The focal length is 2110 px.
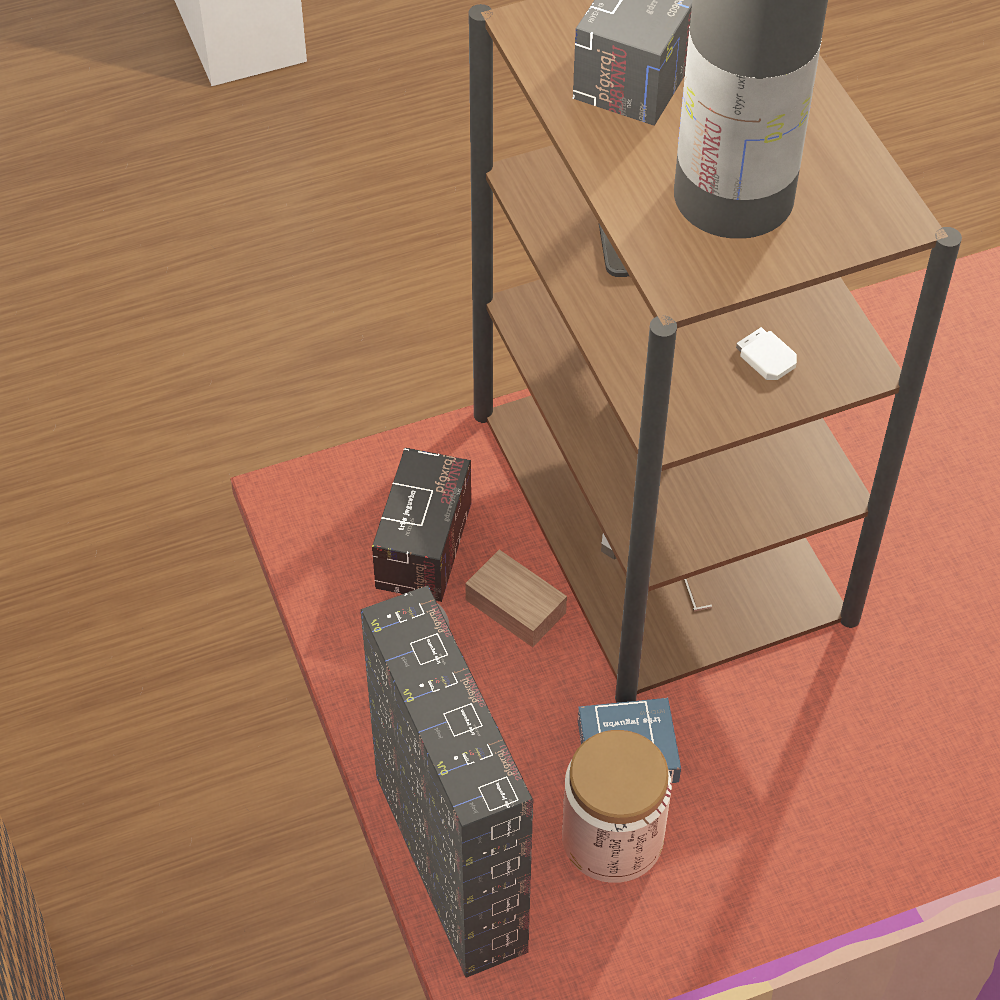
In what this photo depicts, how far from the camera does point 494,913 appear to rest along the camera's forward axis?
164.8cm

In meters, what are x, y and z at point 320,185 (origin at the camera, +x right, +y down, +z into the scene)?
(-0.281, -0.493, 3.305)

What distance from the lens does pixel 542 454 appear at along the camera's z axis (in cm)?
202.8

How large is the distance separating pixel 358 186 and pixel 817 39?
6.484ft

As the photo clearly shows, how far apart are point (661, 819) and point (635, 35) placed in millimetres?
626

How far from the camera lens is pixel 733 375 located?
1653mm

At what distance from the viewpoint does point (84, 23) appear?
3.52 m

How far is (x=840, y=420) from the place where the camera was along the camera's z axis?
6.767 ft

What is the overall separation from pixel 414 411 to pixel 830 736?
51.24 inches

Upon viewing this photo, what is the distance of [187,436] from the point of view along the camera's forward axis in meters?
3.02

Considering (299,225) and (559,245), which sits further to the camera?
(299,225)

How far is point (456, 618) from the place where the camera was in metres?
1.93

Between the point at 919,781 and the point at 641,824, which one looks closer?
the point at 641,824

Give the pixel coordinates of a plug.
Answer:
(767, 354)

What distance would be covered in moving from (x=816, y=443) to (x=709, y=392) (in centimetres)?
21.6

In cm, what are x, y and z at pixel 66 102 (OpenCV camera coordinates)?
(-70.0, -64.2, 341.0)

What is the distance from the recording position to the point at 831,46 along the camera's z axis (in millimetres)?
3490
